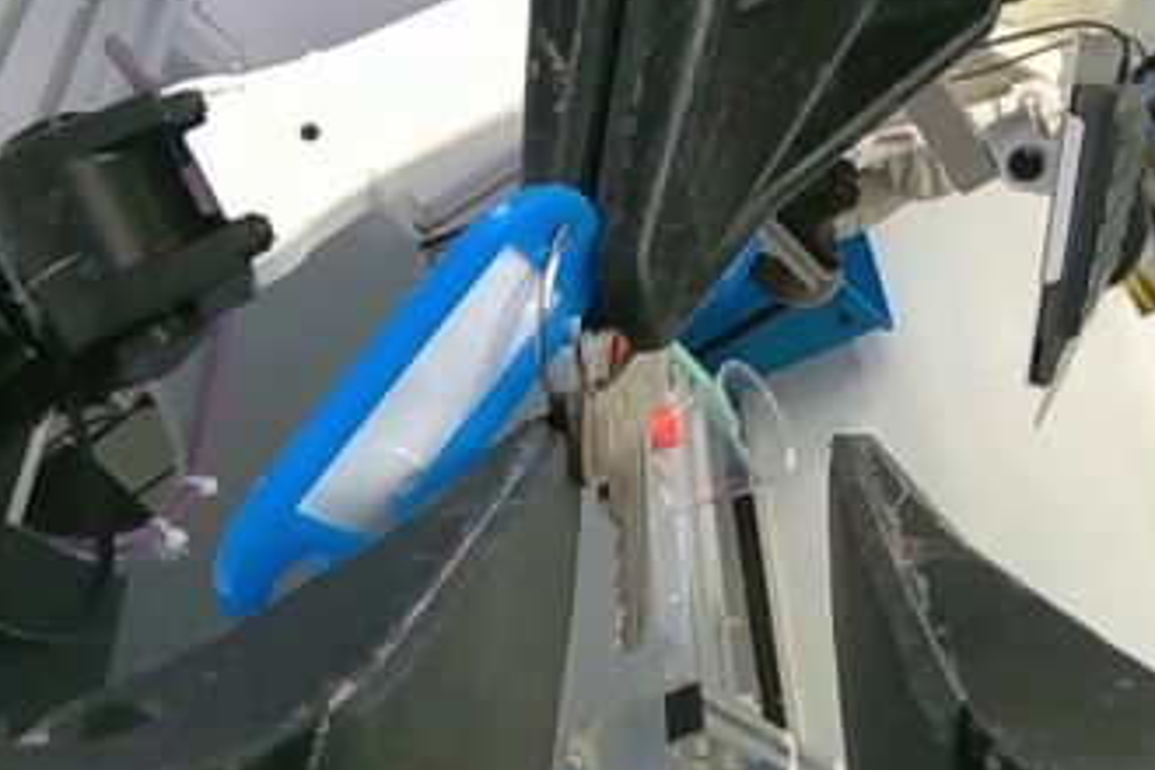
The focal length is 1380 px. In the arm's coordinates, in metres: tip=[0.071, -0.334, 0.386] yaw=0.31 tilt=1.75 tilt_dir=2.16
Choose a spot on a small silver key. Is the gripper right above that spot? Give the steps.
Small silver key: pixel (628, 386)
Where the gripper would land: (654, 476)
Offset right in the picture ≈ -0.012 m
Offset up in the picture ≈ 0.000 m
Picture right, in the arm's axes = (cos(yaw), sin(yaw)) = (cos(0.31), sin(0.31)) = (0.952, 0.305)
Picture up, in the arm's axes = (-sin(yaw), cos(yaw)) = (-0.305, 0.952)
Move = offset right × picture right + offset up × picture up = -0.012 × (0.952, 0.305) + 0.000 × (-0.305, 0.952) = (-0.011, -0.004) m
Target = tip + move = (0.071, -0.334) + (-0.011, -0.004) = (0.060, -0.338) m
Distance to move = √((-0.011)² + (-0.004)²) = 0.012 m
Lined up (within 0.02 m)? 0.012 < 0.02, so yes
